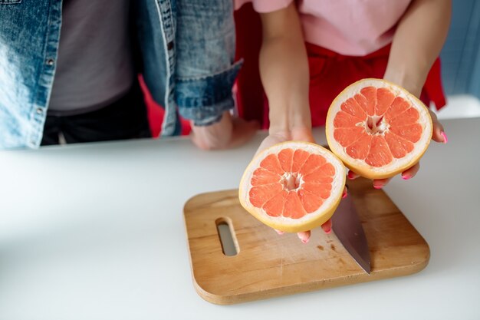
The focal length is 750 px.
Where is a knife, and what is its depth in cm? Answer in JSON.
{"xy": [351, 232], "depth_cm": 95.5}
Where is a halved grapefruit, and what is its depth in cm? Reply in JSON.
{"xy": [293, 186], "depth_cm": 90.9}
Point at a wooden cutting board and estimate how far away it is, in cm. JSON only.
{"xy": [290, 255], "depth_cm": 93.8}
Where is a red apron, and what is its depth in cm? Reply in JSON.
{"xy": [320, 74], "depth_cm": 117.7}
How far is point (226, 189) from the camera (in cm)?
105.2
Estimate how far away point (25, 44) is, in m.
1.007
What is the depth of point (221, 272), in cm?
92.4
